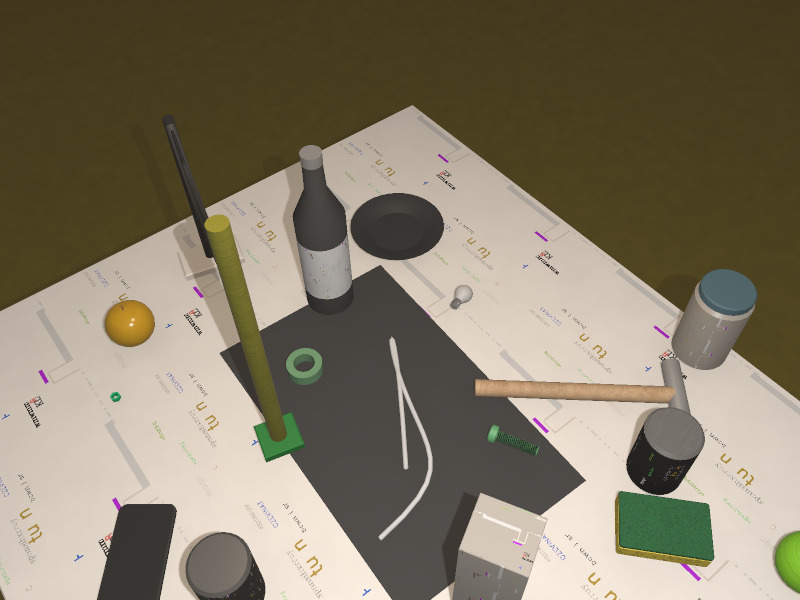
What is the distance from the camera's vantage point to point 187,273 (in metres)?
1.235

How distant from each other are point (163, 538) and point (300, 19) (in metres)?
2.970

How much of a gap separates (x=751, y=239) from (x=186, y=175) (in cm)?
213.5

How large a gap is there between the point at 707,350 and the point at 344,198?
0.666 m

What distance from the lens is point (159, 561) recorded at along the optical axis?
94.4 cm

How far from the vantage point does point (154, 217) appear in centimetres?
266.3

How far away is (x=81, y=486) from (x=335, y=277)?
1.496 feet

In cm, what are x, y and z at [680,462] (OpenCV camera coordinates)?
(34.5, 20.0, 92.0)

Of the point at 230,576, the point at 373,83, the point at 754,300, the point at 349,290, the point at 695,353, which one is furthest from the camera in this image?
the point at 373,83

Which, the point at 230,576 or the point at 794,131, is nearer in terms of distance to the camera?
the point at 230,576

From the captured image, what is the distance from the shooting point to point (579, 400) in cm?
109.1

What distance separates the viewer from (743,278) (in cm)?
103.9

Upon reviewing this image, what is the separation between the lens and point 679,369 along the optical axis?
1.093 meters

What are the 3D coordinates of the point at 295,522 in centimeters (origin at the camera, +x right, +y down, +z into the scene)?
(-13.7, 29.2, 98.2)

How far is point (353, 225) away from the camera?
1296 mm

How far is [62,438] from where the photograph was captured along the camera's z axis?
3.492 ft

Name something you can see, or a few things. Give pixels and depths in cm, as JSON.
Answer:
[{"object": "can", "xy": [664, 450], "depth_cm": 91.8}]

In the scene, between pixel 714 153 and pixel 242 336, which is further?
pixel 714 153
